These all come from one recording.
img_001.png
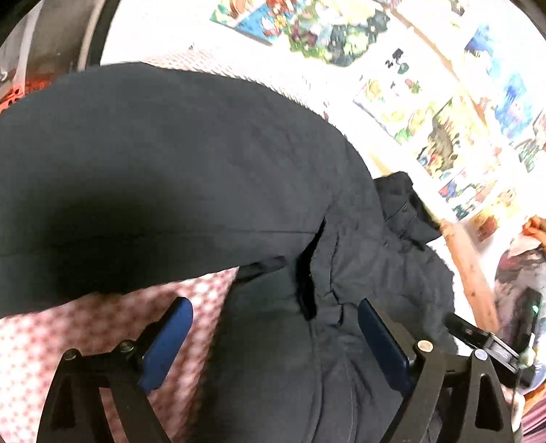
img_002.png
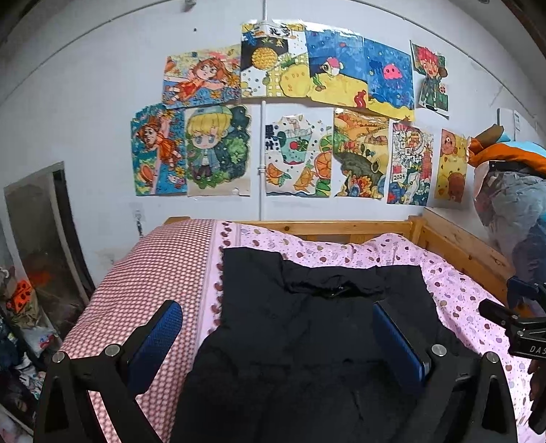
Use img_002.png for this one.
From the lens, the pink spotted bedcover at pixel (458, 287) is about 44.8 cm away.
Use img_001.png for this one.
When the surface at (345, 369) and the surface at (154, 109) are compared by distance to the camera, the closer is the surface at (154, 109).
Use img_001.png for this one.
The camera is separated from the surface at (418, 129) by 64.4 cm.
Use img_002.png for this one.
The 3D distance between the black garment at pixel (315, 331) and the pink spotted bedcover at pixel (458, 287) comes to 46.7 cm.
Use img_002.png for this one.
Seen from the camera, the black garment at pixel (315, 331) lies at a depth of 33.1 cm.
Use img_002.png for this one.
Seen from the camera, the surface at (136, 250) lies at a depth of 44.0 cm.
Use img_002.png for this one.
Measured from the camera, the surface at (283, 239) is 64.6 cm away.
